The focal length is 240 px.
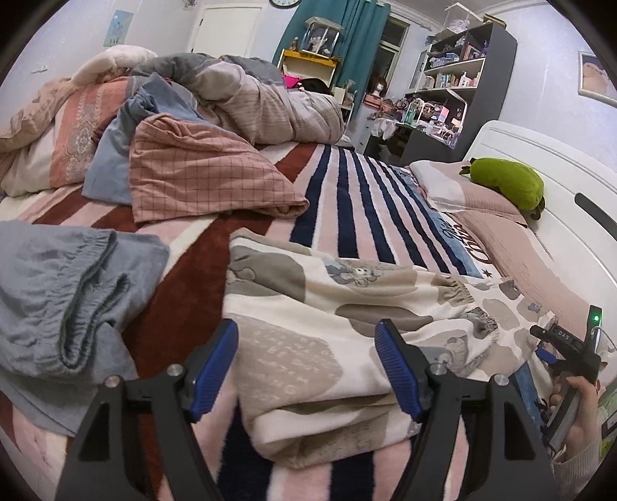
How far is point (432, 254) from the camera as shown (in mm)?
432

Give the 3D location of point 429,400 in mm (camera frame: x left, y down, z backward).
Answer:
(-41, 47, -61)

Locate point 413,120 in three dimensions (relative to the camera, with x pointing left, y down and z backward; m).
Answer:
(-0.764, -1.003, -1.359)

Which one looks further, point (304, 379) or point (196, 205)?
point (196, 205)

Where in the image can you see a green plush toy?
[505,180]

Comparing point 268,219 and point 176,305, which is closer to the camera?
point 176,305

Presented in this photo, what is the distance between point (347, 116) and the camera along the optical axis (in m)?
2.334

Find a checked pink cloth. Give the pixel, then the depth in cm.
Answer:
(201, 173), 27.6 cm

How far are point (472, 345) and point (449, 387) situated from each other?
165mm

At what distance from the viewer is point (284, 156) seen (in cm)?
70.1

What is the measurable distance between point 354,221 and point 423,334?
29.0cm

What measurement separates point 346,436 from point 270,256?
165 mm

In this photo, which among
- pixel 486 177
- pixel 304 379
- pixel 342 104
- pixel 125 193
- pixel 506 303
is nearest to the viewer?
pixel 304 379

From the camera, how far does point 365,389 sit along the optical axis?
11.6 cm

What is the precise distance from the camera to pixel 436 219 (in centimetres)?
64.9

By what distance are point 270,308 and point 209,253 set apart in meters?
0.115

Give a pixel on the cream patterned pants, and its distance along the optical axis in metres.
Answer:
[328,347], 0.148 metres

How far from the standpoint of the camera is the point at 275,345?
5.19 inches

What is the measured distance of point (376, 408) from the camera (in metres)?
0.125

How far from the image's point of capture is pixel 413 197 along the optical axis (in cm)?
77.7
